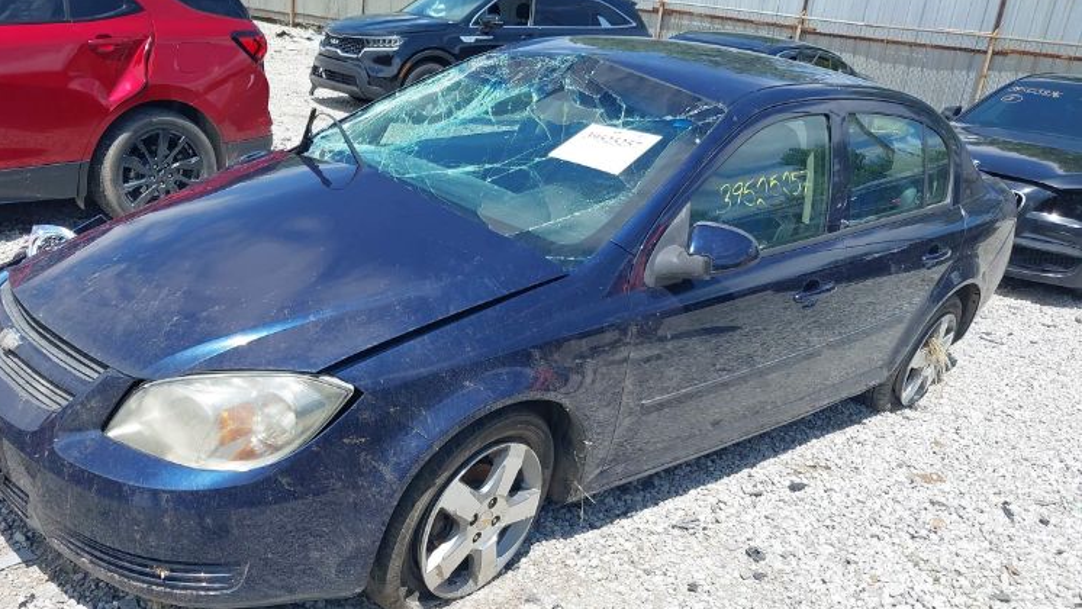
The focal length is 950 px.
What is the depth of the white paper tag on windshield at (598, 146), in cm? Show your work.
Opposite edges: (549, 156), (662, 136)
True size ≈ 41.6 cm
Size in the image = √((662 - 549)² + (156 - 136)²) = 115 px
Depth = focal length · true size / size in the image = 950 · 41.6 / 115 = 343.7 cm
